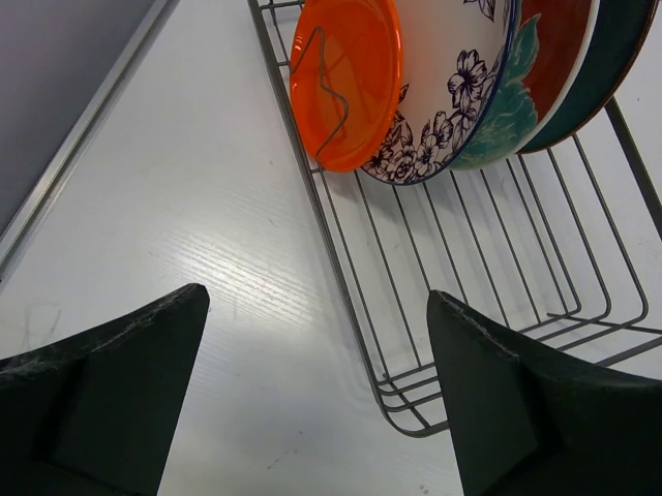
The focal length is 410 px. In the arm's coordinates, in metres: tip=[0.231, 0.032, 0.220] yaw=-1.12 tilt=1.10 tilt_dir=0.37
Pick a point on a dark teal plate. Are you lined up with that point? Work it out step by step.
Dark teal plate: pixel (624, 23)
Where the gripper would land if it went straight down: (285, 321)
Error right in the image ≈ 0.180 m
Error up in the image ≈ 0.164 m
Image right, in the arm's axes = (cos(yaw), sin(yaw)) = (cos(-1.12), sin(-1.12)) = (0.436, -0.900)
Image up, in the arm's axes = (-sin(yaw), cos(yaw)) = (0.900, 0.436)
Move = error right × image right + error up × image up = 0.180 × (0.436, -0.900) + 0.164 × (0.900, 0.436) = (0.226, -0.090) m
Target = tip + move = (0.231, 0.032) + (0.226, -0.090) = (0.457, -0.058) m
Length of the move = √(0.226² + (-0.090)²) = 0.243 m
Lined up (within 0.02 m)? 0.243 ≥ 0.02, so no
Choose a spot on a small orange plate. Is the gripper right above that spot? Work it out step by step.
Small orange plate: pixel (362, 69)
Where the gripper would land if it went straight down: (285, 321)
Error right in the image ≈ 0.045 m
Error up in the image ≈ 0.175 m
Image right, in the arm's axes = (cos(yaw), sin(yaw)) = (cos(-1.12), sin(-1.12)) = (0.436, -0.900)
Image up, in the arm's axes = (-sin(yaw), cos(yaw)) = (0.900, 0.436)
Move = error right × image right + error up × image up = 0.045 × (0.436, -0.900) + 0.175 × (0.900, 0.436) = (0.177, 0.036) m
Target = tip + move = (0.231, 0.032) + (0.177, 0.036) = (0.408, 0.068) m
Length of the move = √(0.177² + 0.036²) = 0.181 m
Lined up (within 0.02 m)? 0.181 ≥ 0.02, so no
